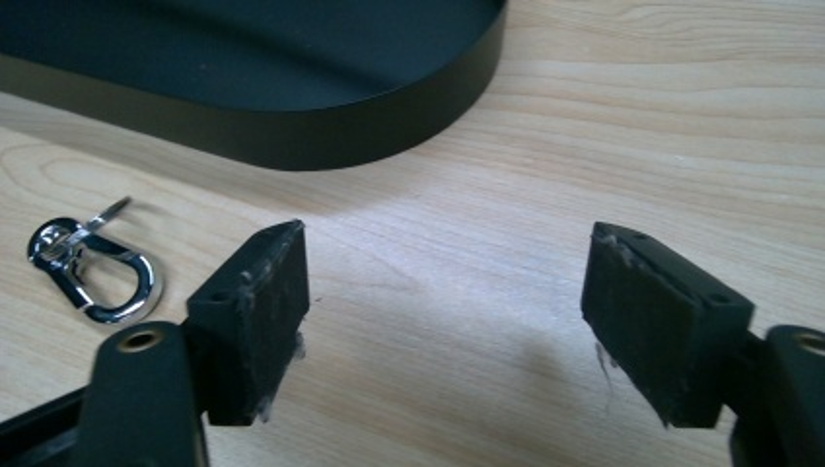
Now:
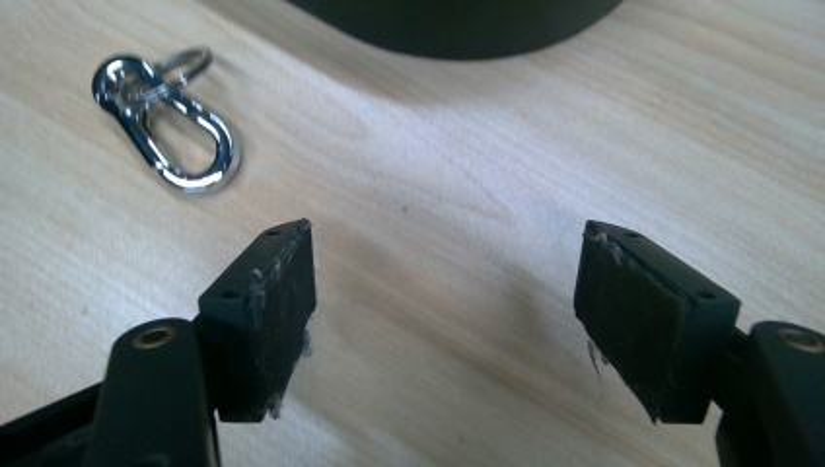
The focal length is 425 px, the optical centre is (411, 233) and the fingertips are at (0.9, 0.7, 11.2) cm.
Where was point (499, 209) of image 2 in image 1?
[405, 281]
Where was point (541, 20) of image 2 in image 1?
[418, 119]
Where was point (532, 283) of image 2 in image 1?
[450, 343]
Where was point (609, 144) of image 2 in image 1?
[497, 205]
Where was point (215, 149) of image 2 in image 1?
[137, 280]
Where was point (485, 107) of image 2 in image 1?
[380, 198]
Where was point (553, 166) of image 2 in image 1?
[450, 233]
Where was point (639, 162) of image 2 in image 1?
[526, 213]
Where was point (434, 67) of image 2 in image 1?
[332, 175]
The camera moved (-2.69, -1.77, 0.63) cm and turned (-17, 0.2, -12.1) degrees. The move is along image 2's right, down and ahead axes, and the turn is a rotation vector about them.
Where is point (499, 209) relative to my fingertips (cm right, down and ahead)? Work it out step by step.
In image 1: (405, 281)
Lens distortion: small
Without the rotation = (405, 281) rotated by (17, -0.2, 12.1) degrees = (407, 152)
Shift in x = 407 - 499 = -92 px
Pixels from centre = 407 - 411 = -4 px
Depth = (focal length · move right - pixels from centre · move ahead) / shift = (425 · (-2.69) - (-4) · 0.63) / (-92) = (-1143.25 - (-2.52)) / (-92) = -1140.73 / (-92) = 12.4 cm
Right of the camera = (x - centre x) · depth / focal length = (499 - 411) · 12.4 / 425 = 2.6 cm
Down from the camera = (y - centre y) · depth / focal length = (209 - 233) · 12.4 / 425 = -0.7 cm
Offset = (right, down, depth) - fingertips = (2.6, -0.7, 12.4) - (0.9, 0.7, 11.2) = (1.7, -1.4, 1.2) cm
Would the fingertips close on that exact spot? no
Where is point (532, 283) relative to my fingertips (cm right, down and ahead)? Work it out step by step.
In image 1: (450, 343)
Lens distortion: small
Without the rotation = (450, 343) rotated by (17, -0.2, 12.1) degrees = (437, 221)
Shift in x = 437 - 532 = -95 px
Pixels from centre = 437 - 411 = 26 px
Depth = (focal length · move right - pixels from centre · move ahead) / shift = (425 · (-2.69) - 26 · 0.63) / (-95) = (-1143.25 - 16.38) / (-95) = -1159.63 / (-95) = 12.2 cm
Right of the camera = (x - centre x) · depth / focal length = (532 - 411) · 12.2 / 425 = 3.5 cm
Down from the camera = (y - centre y) · depth / focal length = (283 - 233) · 12.2 / 425 = 1.4 cm
Offset = (right, down, depth) - fingertips = (3.5, 1.4, 12.2) - (0.9, 0.7, 11.2) = (2.6, 0.7, 1.0) cm
Would the fingertips close on that exact spot? maybe
